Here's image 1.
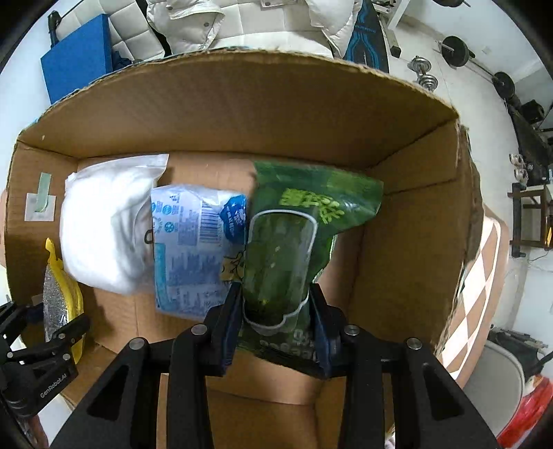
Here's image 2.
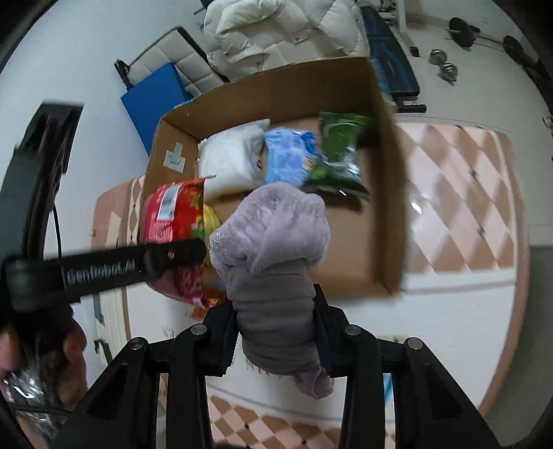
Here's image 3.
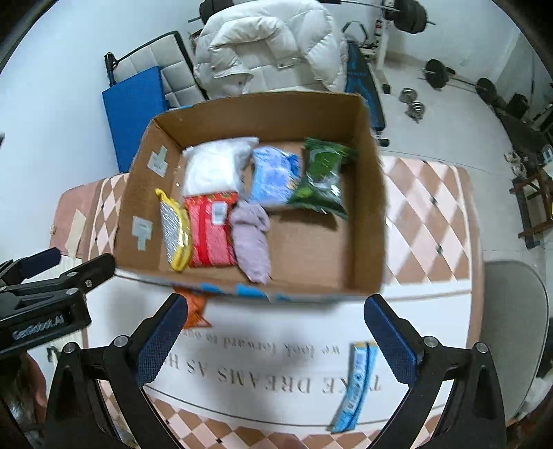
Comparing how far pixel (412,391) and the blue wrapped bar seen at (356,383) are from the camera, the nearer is pixel (412,391).
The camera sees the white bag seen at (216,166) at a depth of 28.4 cm.
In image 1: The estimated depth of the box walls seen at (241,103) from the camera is 8.5 cm.
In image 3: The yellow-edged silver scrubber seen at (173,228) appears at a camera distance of 30.0 cm.
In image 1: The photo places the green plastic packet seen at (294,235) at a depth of 9.0 cm.
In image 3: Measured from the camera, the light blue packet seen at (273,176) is 28.9 cm away.
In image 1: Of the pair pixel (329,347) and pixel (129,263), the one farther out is pixel (129,263).
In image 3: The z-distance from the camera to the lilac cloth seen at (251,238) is 27.2 cm.
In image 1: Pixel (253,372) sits 17.3 cm from the camera.
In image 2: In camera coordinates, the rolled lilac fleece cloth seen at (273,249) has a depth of 9.0 cm.
